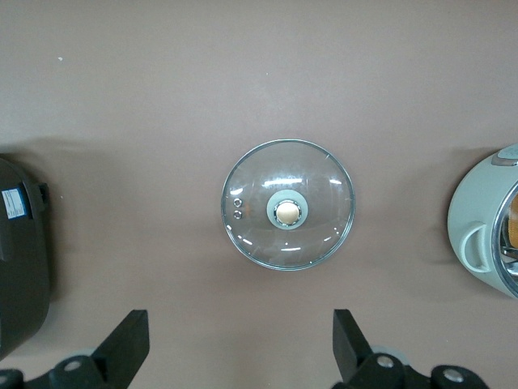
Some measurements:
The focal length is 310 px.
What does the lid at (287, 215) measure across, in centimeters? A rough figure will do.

24 centimeters.

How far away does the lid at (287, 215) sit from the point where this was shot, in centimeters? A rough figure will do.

53 centimeters.

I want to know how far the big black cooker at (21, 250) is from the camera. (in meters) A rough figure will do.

0.50 meters.

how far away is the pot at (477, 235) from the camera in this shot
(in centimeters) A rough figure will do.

46 centimeters.

